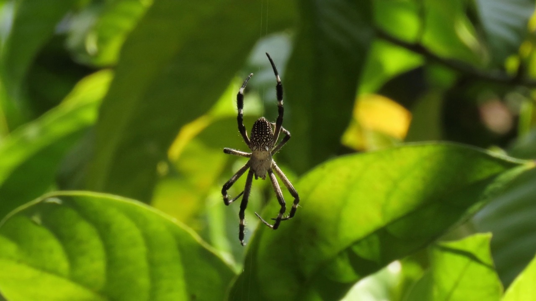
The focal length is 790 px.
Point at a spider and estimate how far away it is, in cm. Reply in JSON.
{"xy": [261, 157], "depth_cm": 24.6}
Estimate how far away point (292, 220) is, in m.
0.199
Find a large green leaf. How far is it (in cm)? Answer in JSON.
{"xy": [368, 217], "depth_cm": 20.0}
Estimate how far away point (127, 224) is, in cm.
20.5
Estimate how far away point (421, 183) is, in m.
0.199
